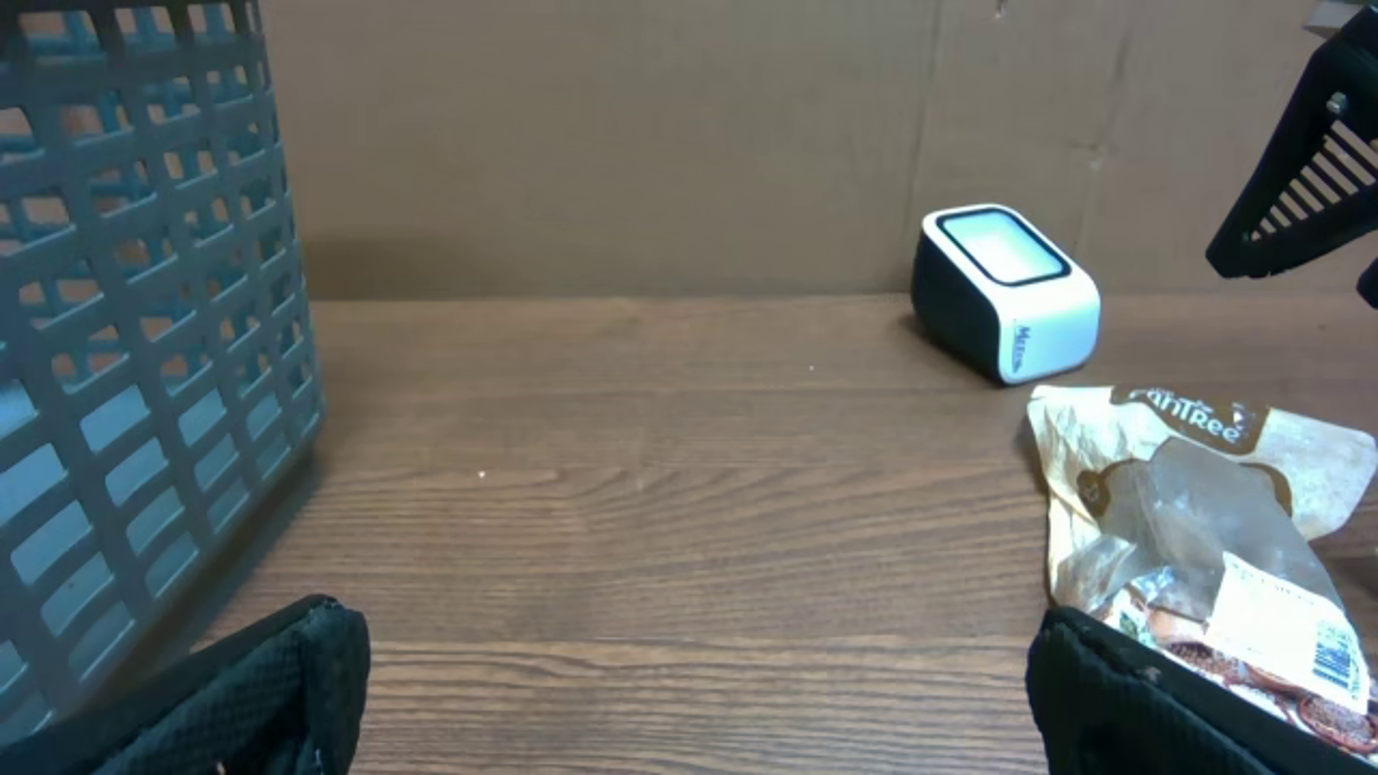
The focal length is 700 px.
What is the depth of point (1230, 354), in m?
0.508
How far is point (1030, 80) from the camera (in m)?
0.532
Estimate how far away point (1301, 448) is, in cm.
33.4
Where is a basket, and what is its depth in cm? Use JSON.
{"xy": [160, 386], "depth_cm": 25.4}
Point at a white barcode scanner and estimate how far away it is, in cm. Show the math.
Position in the image: (1006, 300)
Opposite edges: (922, 230), (1079, 365)
Size in pixels = sqrt((1079 - 922)^2 + (365 - 230)^2) = 207 px
Real size ≈ 14.4 cm
Distance = focal length * real size / size in pixels = 700 * 14.4 / 207 = 48.7 cm
